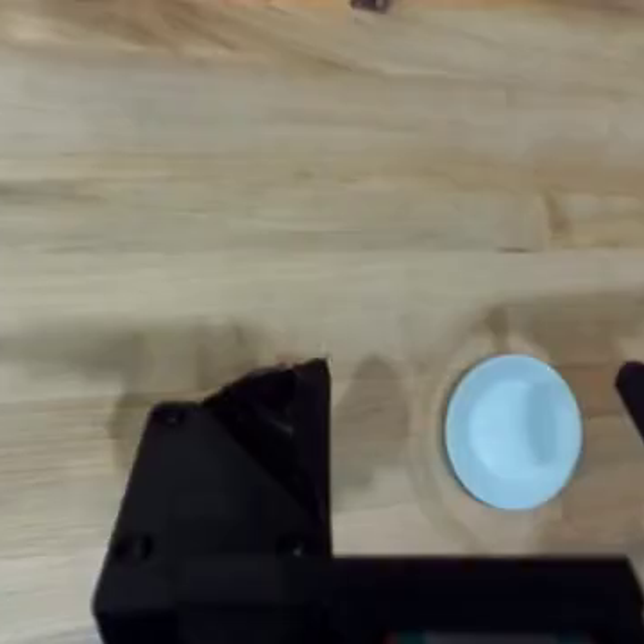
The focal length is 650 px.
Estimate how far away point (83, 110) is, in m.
0.421
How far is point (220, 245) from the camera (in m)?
0.439
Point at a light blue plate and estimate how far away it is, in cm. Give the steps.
Pixel: (514, 428)
Edges: (514, 355), (514, 508)
Size in the image = 508 − 355 = 153 px
Actual size ≈ 11.3 cm
Distance = focal length × actual size ÷ size in the image = 650 × 11.3 ÷ 153 = 48.0 cm
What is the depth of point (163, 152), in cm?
43.4
